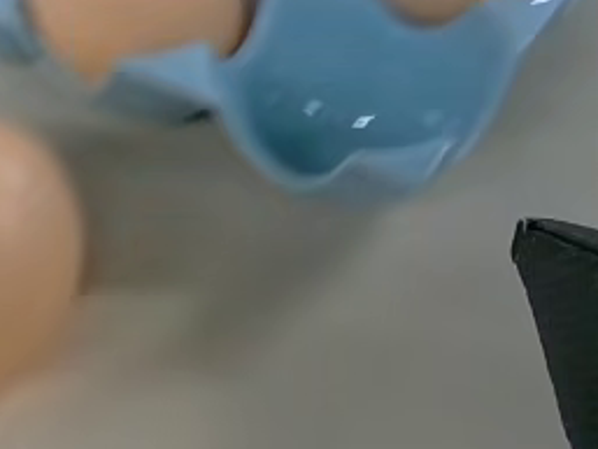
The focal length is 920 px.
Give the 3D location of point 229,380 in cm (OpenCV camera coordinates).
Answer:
(-1.2, 2.6, 15.3)

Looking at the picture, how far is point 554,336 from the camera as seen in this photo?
0.102m

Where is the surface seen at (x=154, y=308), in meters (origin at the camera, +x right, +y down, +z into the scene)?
(-0.027, 0.015, 0.167)

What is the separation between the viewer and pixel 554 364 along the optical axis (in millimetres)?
103

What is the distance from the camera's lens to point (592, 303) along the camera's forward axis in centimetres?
9.4

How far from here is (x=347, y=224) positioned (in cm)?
18.7

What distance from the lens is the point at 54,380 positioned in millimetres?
154

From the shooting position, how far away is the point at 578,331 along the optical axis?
0.096 m

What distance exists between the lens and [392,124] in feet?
0.600

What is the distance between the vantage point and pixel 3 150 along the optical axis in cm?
14.4

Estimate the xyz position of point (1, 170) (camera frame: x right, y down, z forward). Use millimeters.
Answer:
(-47, -8, 140)

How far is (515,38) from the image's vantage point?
16.9 centimetres
